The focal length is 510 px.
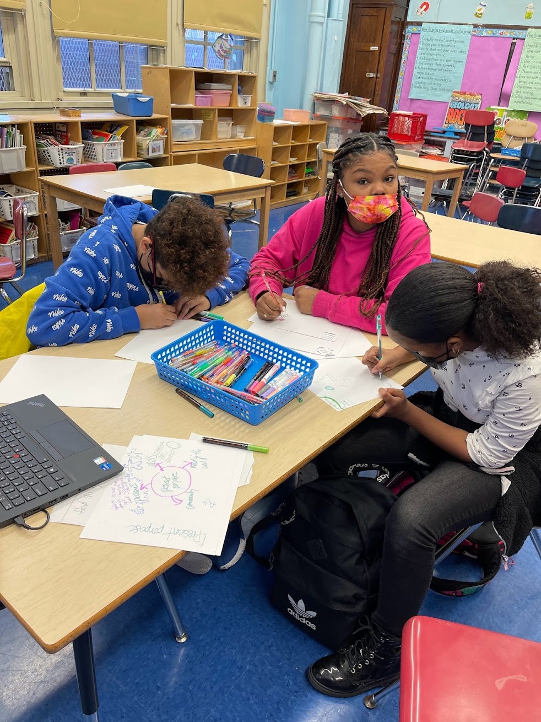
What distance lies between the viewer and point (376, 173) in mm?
1640

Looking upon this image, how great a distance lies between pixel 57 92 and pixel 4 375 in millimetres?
3979

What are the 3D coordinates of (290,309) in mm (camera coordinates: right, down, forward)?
(69, -178, 1760)

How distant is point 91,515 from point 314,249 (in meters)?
1.26

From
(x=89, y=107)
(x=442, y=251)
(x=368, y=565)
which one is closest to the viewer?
(x=368, y=565)

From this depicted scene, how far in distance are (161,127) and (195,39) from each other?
1.33 m

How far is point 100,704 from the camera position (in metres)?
1.26

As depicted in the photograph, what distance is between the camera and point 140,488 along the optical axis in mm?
932

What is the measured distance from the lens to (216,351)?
1.36 m

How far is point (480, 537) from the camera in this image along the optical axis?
1.76 m

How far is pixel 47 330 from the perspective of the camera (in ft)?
4.36

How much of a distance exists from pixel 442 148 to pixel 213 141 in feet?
13.4

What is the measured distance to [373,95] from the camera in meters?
7.25

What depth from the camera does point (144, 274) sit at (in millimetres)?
1608

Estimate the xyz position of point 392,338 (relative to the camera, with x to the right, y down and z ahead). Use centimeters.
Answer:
(29, -5, 121)

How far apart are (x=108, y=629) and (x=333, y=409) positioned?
911 mm

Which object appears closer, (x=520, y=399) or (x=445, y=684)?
(x=445, y=684)

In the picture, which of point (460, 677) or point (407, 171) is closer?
point (460, 677)

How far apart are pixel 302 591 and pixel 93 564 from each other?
2.59ft

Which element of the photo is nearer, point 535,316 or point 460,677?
point 460,677

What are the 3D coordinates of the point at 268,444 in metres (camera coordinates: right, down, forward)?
(-0.01, 0.18, 1.08)

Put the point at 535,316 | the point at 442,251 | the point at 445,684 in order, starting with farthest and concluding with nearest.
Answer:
the point at 442,251
the point at 535,316
the point at 445,684

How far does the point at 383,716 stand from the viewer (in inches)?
51.0
